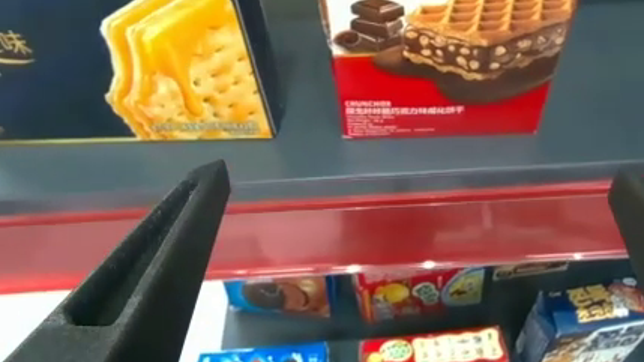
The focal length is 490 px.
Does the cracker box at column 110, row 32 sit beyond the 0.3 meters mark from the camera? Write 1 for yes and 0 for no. 0
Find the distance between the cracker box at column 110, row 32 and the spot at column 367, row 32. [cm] The distance is about 10.5 centimeters.
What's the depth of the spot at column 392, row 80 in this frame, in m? It's about 0.216 meters away.
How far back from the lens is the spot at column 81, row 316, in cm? About 8.3 centimeters from the camera.
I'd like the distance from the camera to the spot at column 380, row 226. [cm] The camera is 22.9 centimeters from the spot at column 380, row 226.
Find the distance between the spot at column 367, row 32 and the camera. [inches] 7.8 inches, roughly.
